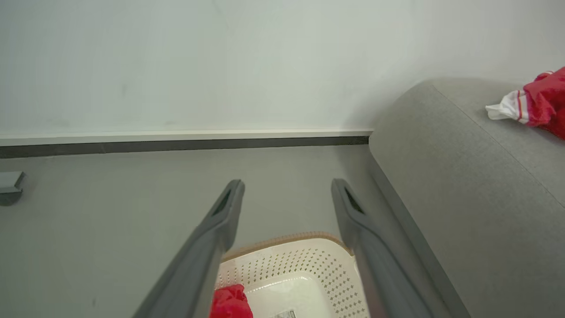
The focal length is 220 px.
The estimated depth of pixel (509,286) from the camera is 12.4 inches.
Pixel (423,228) appears at a camera distance of 18.2 inches.
Looking through the camera, pixel (91,44) is about 15.6 inches away.
Along the camera's viewing axis, pixel (44,206) is 18.1 inches out.
Pixel (495,202) sits 13.3 inches from the camera.
